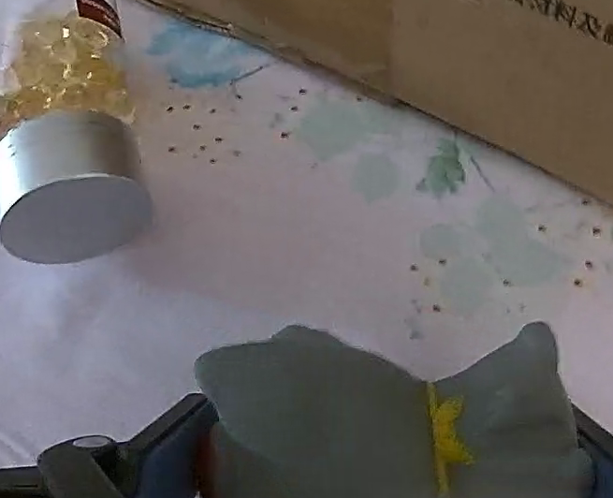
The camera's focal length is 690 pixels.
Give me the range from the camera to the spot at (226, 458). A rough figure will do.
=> The camera is separated from the spot at (226, 458) by 11 cm.
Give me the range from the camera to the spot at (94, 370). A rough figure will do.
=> The camera is separated from the spot at (94, 370) by 17 cm.
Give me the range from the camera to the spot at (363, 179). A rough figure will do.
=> The camera is separated from the spot at (363, 179) by 19 cm.
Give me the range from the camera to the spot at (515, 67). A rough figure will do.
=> The camera is separated from the spot at (515, 67) by 15 cm.
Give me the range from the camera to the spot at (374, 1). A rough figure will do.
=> The camera is separated from the spot at (374, 1) by 16 cm.
